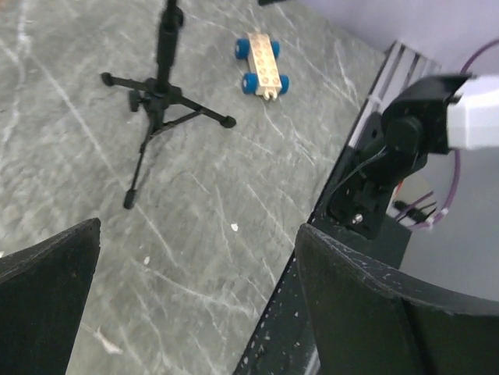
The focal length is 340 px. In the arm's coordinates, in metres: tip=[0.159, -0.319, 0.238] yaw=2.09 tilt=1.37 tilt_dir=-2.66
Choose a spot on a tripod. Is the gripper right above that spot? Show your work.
Tripod: at (154, 94)
Where the gripper would land: (155, 304)
Offset right in the image ~ -0.026 m
Offset up in the image ~ 0.184 m
Image right, in the arm's axes = (cos(yaw), sin(yaw)) = (cos(2.09), sin(2.09)) = (-0.496, 0.868)
Image up, in the arm's axes = (-sin(yaw), cos(yaw)) = (-0.868, -0.496)
Move = offset right * image right + offset up * image up = -0.026 * (-0.496, 0.868) + 0.184 * (-0.868, -0.496) = (-0.147, -0.114) m
Goal = tip + move = (0.159, -0.319) + (-0.147, -0.114) = (0.012, -0.433) m
Distance to move = sqrt((-0.147)**2 + (-0.114)**2) = 0.186 m
Lined up (within 0.02 m)? 0.186 >= 0.02, so no
